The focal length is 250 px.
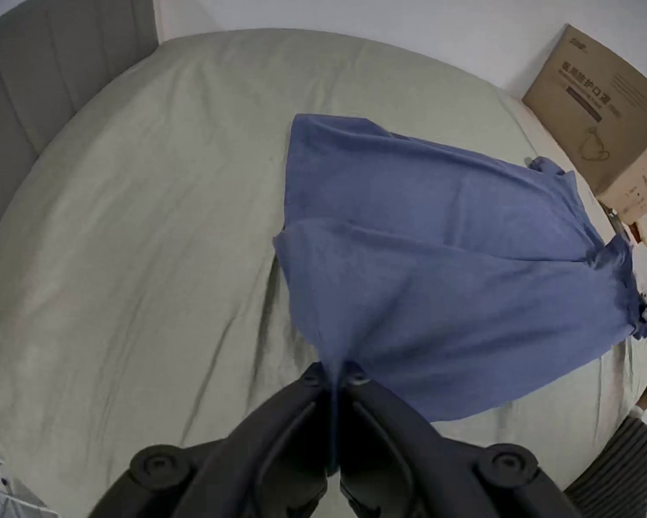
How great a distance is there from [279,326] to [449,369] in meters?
0.139

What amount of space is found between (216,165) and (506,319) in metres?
0.342

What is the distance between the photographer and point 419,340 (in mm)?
172

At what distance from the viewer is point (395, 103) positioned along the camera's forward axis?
372 millimetres

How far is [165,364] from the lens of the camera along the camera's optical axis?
15.7 cm

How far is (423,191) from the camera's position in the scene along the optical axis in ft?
0.852

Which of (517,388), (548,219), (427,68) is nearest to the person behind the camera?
(517,388)

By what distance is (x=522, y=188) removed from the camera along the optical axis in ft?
0.974

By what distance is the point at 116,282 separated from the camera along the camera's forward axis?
0.177 metres

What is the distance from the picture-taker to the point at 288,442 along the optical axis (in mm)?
57

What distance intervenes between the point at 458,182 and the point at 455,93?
0.418 metres

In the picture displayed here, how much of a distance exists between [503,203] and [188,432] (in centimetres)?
42.4

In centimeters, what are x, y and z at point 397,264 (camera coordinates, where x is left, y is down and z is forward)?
(-6.0, 0.5, 19.7)

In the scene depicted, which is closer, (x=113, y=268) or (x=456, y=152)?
(x=113, y=268)

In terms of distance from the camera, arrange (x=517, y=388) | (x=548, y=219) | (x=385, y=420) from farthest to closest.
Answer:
(x=548, y=219)
(x=517, y=388)
(x=385, y=420)

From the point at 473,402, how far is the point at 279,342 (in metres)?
0.169

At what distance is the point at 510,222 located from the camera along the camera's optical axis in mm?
256

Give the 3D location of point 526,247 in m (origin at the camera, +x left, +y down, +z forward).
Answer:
(-0.251, -0.015, 0.240)

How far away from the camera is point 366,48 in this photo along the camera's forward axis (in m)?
0.553

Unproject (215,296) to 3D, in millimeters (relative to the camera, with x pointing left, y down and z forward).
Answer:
(87, 30, 186)

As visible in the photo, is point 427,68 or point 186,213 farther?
point 427,68

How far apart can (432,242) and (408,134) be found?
20.3 cm

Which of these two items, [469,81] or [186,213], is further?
[469,81]
